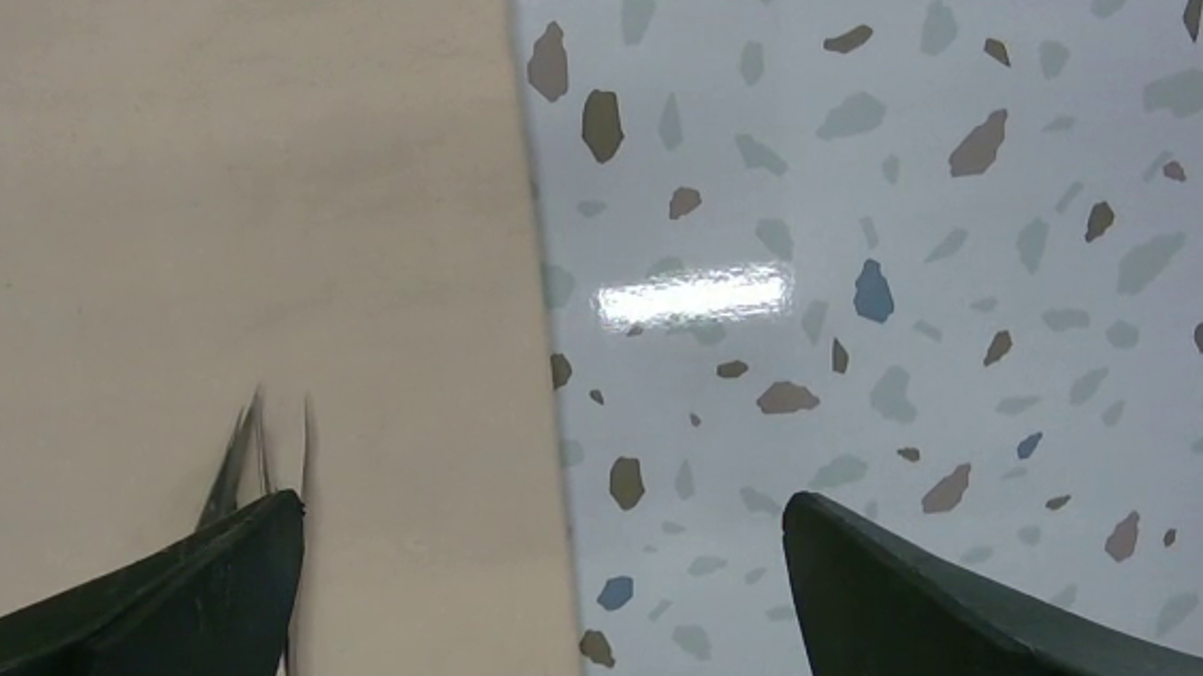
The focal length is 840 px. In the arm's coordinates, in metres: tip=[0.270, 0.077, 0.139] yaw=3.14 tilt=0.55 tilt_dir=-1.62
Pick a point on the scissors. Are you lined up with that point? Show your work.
Scissors: pixel (242, 440)
Spot straight below the gripper: (535, 338)
Error right in the picture ≈ -0.098 m
Error up in the picture ≈ -0.033 m
Picture right, in the arm's axes = (cos(yaw), sin(yaw)) = (cos(3.14), sin(3.14)) = (-1.000, 0.002)
Picture up, in the arm's axes = (-sin(yaw), cos(yaw)) = (-0.002, -1.000)
Move = error right × picture right + error up × picture up = -0.098 × (-1.000, 0.002) + (-0.033) × (-0.002, -1.000) = (0.098, 0.033) m
New position = tip + move = (0.270, 0.077) + (0.098, 0.033) = (0.368, 0.110) m
Length of the move = √(0.098² + 0.033²) = 0.103 m
Lined up (within 0.02 m)? 0.103 ≥ 0.02, so no
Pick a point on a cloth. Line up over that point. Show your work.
Cloth: pixel (188, 141)
Spot straight below the gripper: (535, 338)
Error right in the picture ≈ -0.100 m
Error up in the picture ≈ 0.062 m
Picture right, in the arm's axes = (cos(yaw), sin(yaw)) = (cos(3.14), sin(3.14)) = (-1.000, 0.002)
Picture up, in the arm's axes = (-sin(yaw), cos(yaw)) = (-0.002, -1.000)
Move = error right × picture right + error up × picture up = -0.100 × (-1.000, 0.002) + 0.062 × (-0.002, -1.000) = (0.100, -0.062) m
New position = tip + move = (0.270, 0.077) + (0.100, -0.062) = (0.370, 0.015) m
Length of the move = √(0.100² + (-0.062)²) = 0.118 m
Lined up before the move (within 0.02 m)? 0.118 ≥ 0.02, so no
